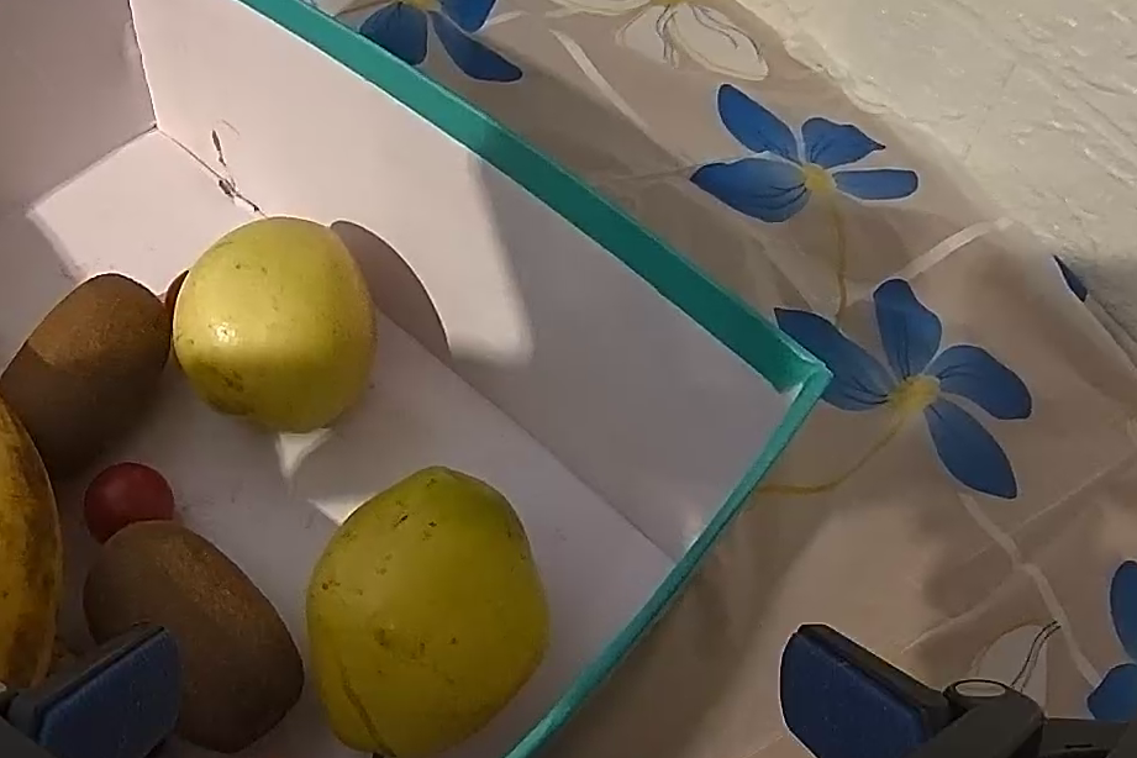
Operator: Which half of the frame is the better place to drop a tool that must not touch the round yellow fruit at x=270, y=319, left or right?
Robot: right
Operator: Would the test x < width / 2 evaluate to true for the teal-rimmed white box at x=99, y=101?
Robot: yes
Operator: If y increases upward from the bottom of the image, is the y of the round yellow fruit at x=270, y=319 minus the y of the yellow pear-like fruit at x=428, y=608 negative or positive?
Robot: positive
